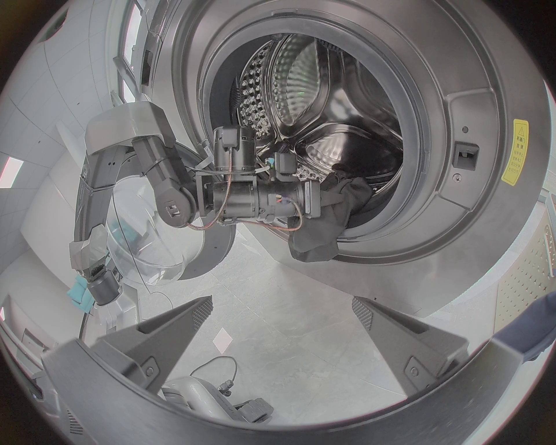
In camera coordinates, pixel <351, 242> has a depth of 9.1 inches.
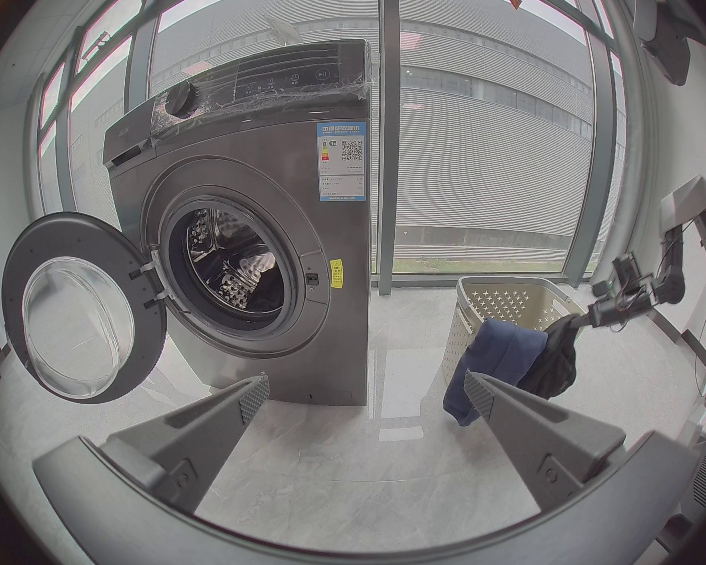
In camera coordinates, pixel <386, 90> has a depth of 25.1 inches.
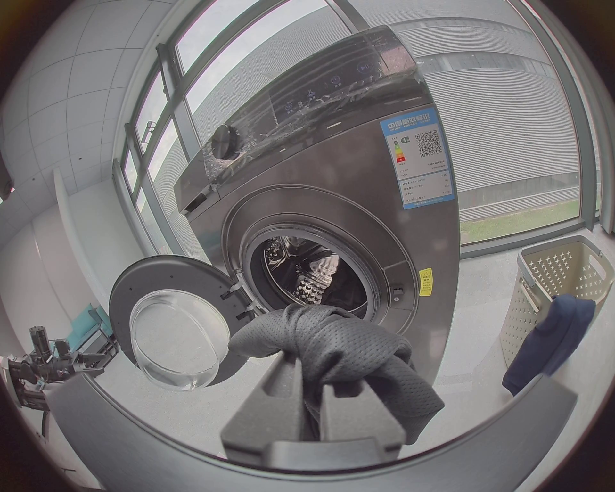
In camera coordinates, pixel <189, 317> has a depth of 13.2 inches.
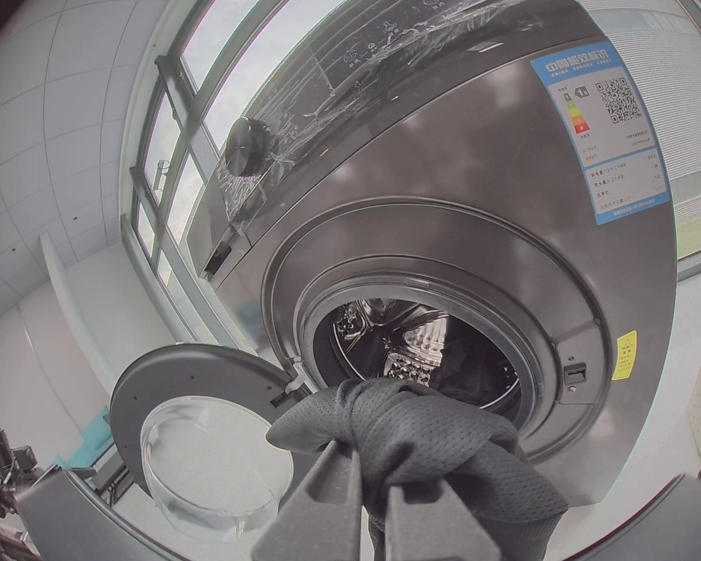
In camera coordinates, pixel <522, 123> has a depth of 3.8 inches.
